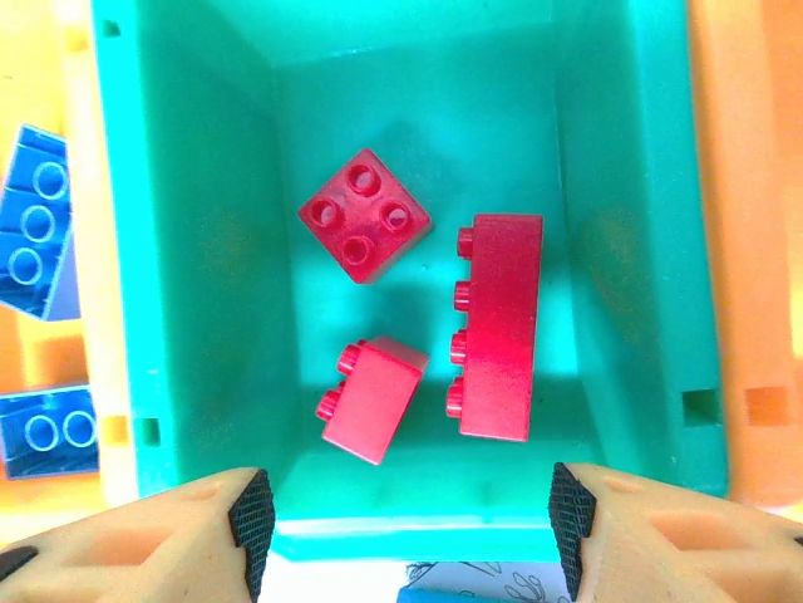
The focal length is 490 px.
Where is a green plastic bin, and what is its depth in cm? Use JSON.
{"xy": [188, 251], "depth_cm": 11.5}
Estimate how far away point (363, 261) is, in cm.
15.2
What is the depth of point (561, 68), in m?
0.155
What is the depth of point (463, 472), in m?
0.150
